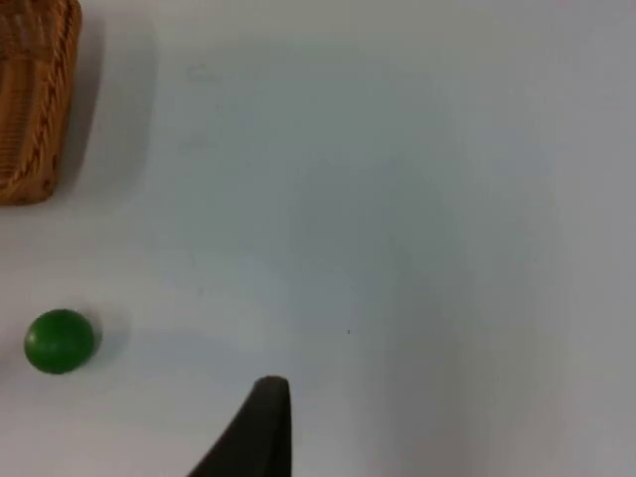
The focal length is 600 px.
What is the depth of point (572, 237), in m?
0.440
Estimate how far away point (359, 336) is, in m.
0.425
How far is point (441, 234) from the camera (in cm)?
44.8
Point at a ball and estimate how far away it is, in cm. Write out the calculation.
Pixel: (61, 342)
Endpoints: (63, 309), (63, 373)
Size in pixels = 373 - 309 = 64 px
Real size: about 4.3 cm
Depth = focal length * real size / size in pixels = 600 * 4.3 / 64 = 40.3 cm
